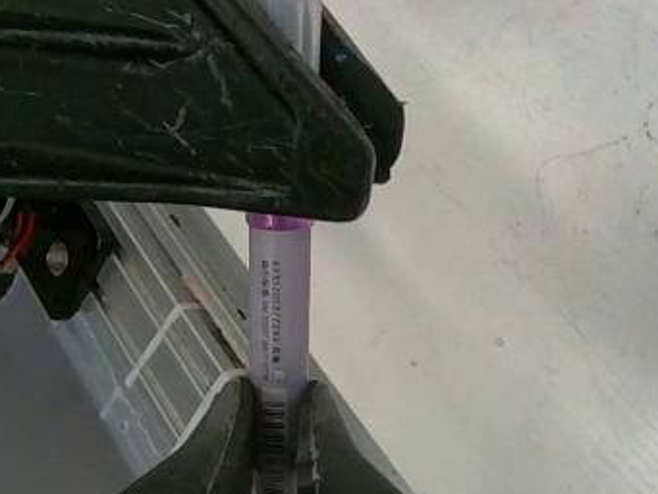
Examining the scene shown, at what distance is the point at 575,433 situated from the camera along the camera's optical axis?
0.257m

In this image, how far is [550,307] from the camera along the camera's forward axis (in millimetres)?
266

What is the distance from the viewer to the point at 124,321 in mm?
416

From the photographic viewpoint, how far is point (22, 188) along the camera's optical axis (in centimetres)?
11.9

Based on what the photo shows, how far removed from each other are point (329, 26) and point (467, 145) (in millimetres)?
165

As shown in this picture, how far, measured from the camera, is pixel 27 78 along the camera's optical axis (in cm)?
11.9

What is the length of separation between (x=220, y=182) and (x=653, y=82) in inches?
7.24

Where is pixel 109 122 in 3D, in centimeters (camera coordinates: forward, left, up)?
(12.0, 3.4, 1.9)

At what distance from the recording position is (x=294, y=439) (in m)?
0.141

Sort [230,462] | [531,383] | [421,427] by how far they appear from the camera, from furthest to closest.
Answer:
[421,427], [531,383], [230,462]

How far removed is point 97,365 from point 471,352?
238mm

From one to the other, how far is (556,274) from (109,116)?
7.39 inches

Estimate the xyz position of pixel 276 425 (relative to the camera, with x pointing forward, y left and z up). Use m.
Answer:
(0.141, 0.010, -0.034)

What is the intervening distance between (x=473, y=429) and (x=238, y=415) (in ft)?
0.582

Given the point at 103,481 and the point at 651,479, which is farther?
the point at 103,481

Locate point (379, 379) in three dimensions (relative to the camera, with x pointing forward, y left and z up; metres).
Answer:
(0.308, -0.020, -0.055)

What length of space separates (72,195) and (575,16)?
0.676 feet

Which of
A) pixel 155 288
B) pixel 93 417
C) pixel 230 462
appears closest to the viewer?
pixel 230 462

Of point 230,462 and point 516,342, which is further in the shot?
point 516,342

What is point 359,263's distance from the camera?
318mm

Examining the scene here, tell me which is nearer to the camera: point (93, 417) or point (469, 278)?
point (469, 278)

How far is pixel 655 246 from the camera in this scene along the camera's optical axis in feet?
0.809

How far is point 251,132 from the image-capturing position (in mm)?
116
